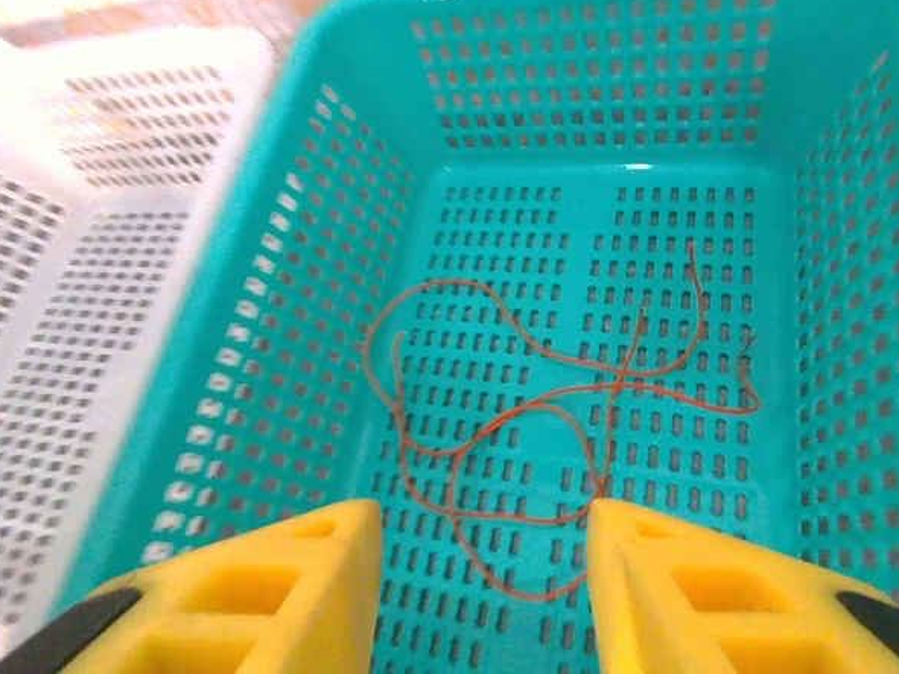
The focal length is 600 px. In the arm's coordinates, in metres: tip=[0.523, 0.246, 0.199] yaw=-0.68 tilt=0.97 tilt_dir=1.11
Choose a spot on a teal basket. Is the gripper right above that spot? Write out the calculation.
Teal basket: pixel (358, 143)
Where the gripper would land: (609, 579)
Offset right in the picture ≈ -0.101 m
Offset up in the picture ≈ 0.201 m
Picture right, in the arm's axes = (cos(yaw), sin(yaw)) = (cos(-0.68), sin(-0.68)) = (0.778, -0.629)
Picture up, in the arm's axes = (-sin(yaw), cos(yaw)) = (0.629, 0.778)
Move = offset right × picture right + offset up × picture up = -0.101 × (0.778, -0.629) + 0.201 × (0.629, 0.778) = (0.048, 0.220) m
Goal = tip + move = (0.523, 0.246) + (0.048, 0.220) = (0.571, 0.466) m
Length of the move = √(0.048² + 0.220²) = 0.225 m
Lined up (within 0.02 m)? 0.225 ≥ 0.02, so no
